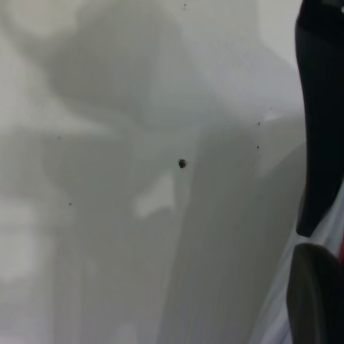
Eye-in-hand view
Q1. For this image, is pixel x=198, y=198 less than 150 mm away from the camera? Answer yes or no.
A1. no

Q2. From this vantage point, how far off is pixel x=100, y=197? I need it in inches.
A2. Looks like 8.8 in.

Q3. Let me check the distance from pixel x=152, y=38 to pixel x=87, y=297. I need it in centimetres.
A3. It's about 14.0 cm.

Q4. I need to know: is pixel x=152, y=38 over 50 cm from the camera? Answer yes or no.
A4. no

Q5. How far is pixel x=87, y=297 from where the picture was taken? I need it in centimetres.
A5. That's 21.8 cm.

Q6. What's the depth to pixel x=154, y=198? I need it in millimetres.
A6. That's 232 mm.

